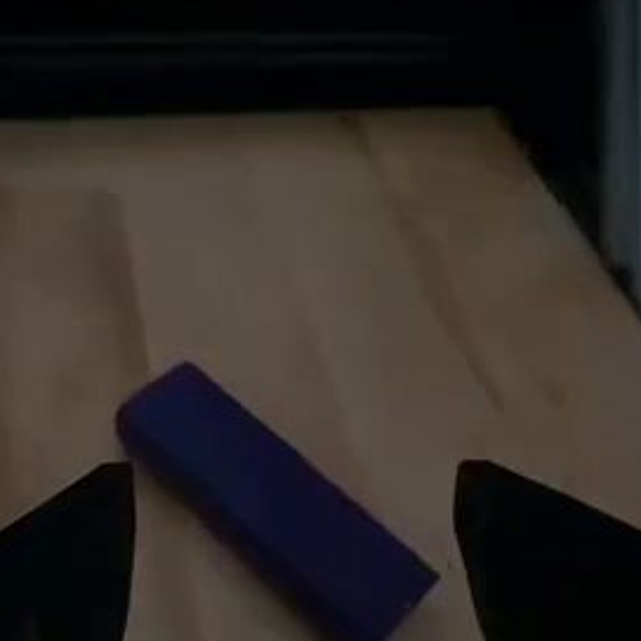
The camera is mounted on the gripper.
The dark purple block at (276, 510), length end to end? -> Approximately 77 millimeters.
